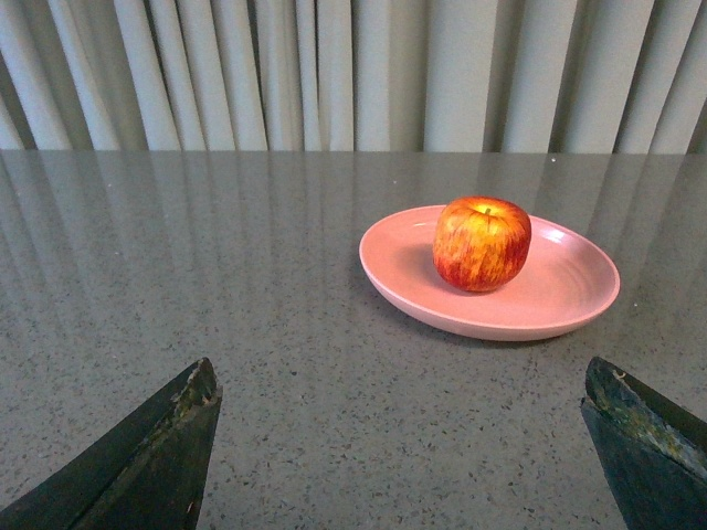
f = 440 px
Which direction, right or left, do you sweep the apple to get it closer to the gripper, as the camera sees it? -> left
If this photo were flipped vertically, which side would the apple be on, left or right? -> right
